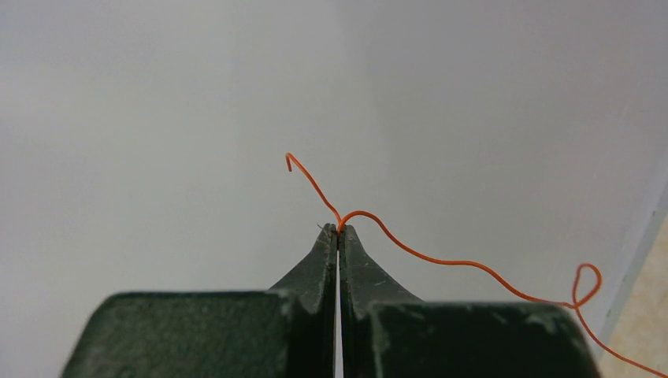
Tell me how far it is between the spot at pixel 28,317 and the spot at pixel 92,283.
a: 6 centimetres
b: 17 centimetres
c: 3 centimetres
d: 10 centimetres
d
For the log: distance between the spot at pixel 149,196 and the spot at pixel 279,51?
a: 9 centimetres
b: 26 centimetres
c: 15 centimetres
b
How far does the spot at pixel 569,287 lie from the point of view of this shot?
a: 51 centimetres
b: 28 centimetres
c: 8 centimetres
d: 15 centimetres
a
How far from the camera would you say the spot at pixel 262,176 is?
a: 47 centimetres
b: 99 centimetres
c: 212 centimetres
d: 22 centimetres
a
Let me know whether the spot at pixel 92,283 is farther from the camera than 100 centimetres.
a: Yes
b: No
b
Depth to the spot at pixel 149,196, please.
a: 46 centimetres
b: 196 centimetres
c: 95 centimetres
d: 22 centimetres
a
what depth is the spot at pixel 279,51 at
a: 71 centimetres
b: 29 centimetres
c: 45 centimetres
c
